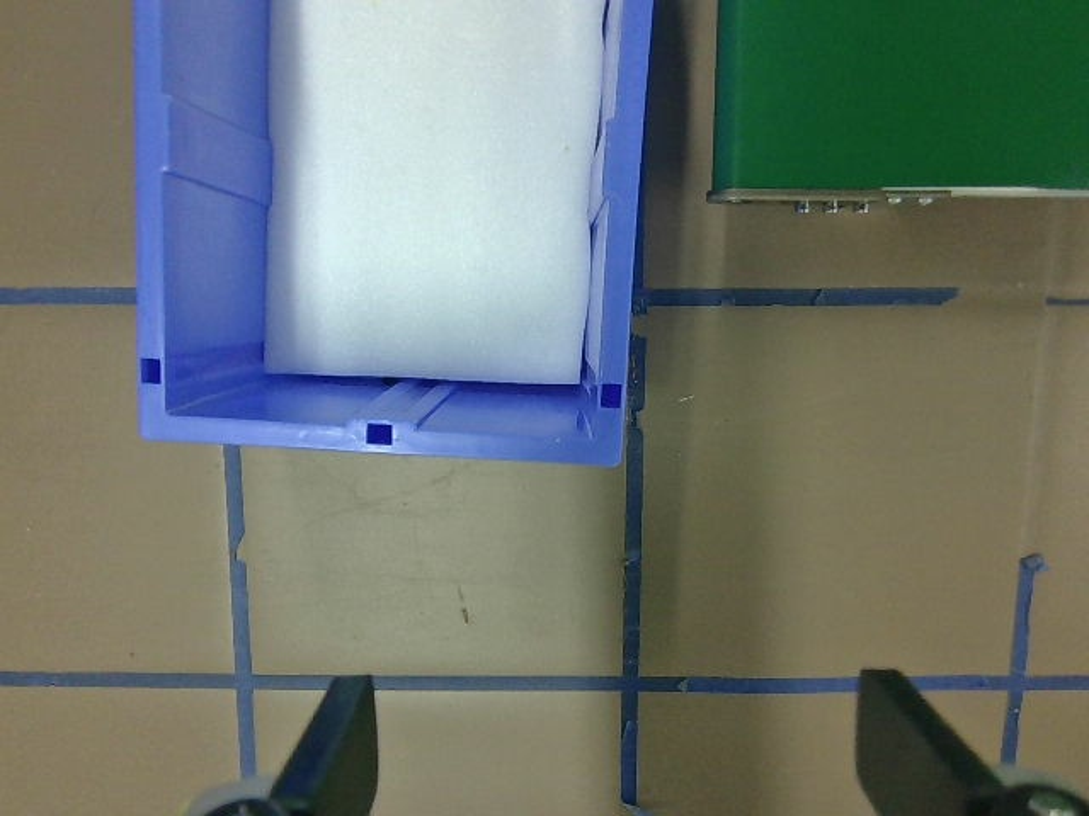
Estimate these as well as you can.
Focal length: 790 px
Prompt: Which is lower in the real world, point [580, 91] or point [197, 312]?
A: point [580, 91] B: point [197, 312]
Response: A

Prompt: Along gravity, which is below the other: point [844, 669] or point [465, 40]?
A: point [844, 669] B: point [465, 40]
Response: A

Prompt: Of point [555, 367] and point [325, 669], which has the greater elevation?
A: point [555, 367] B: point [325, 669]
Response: A

